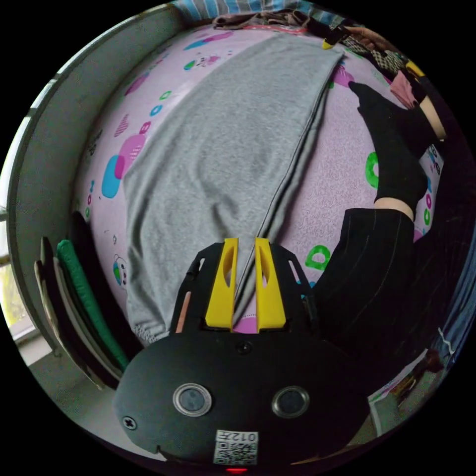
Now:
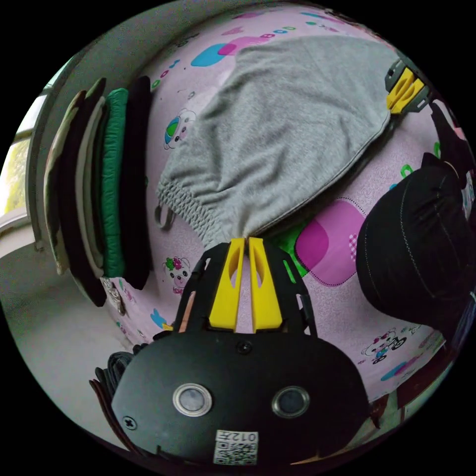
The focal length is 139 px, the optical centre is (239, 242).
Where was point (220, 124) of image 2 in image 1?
[142, 284]
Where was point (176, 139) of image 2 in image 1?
[124, 283]
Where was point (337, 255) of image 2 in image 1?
hidden
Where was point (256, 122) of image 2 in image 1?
[161, 283]
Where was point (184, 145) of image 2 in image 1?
[130, 303]
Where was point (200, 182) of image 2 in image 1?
[152, 327]
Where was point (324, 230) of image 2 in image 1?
hidden
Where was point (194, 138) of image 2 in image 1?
[133, 299]
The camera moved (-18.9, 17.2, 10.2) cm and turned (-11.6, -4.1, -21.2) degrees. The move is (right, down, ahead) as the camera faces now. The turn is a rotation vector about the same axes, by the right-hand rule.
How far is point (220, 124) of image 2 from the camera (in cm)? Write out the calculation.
Same point in image 1: (142, 284)
Lens distortion: too large to triangulate
Depth ≈ 20.3 cm
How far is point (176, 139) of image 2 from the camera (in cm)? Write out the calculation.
Same point in image 1: (124, 283)
Lens distortion: too large to triangulate
Depth ≈ 26.0 cm
